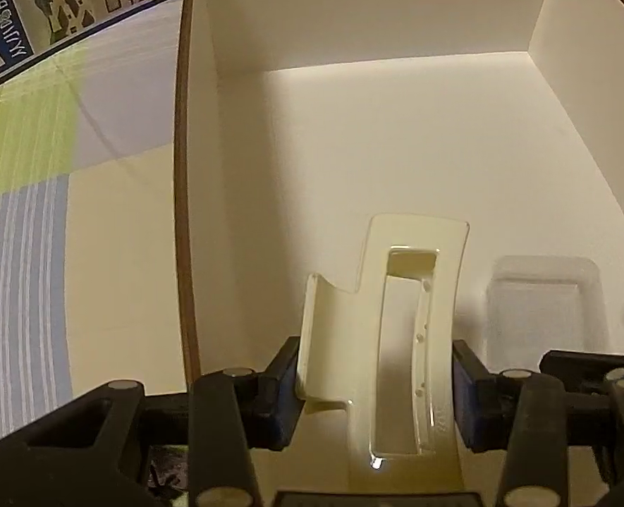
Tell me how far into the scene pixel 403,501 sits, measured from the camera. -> ~6.2 centimeters.
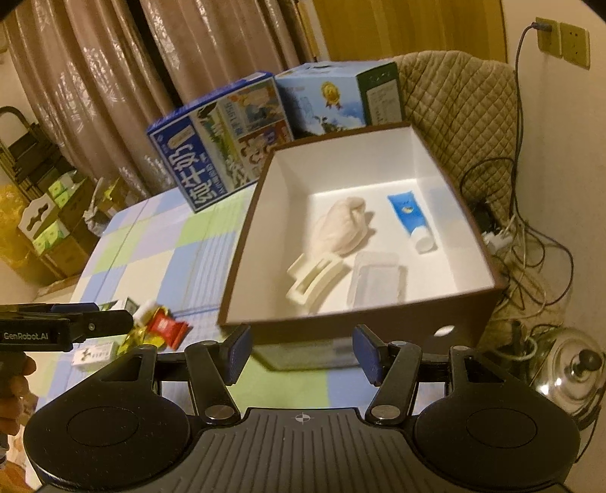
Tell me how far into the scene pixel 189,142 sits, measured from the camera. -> ~51.2 centimeters.
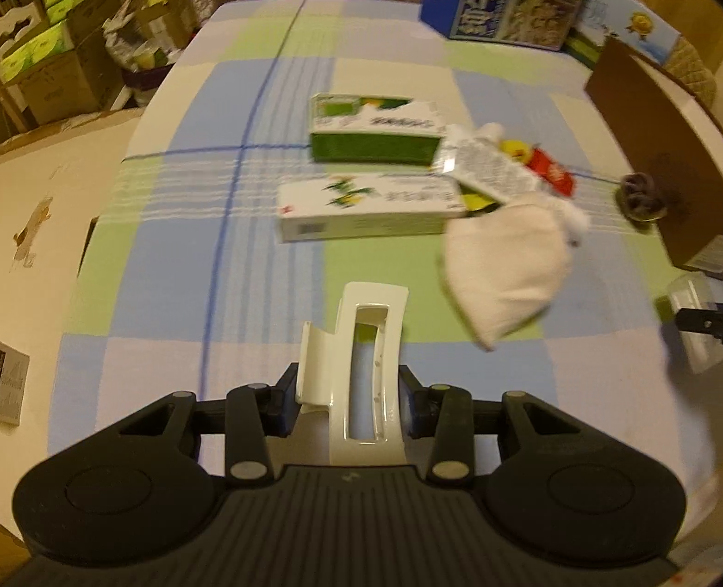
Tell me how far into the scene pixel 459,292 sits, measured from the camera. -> ~20.7 centimeters.
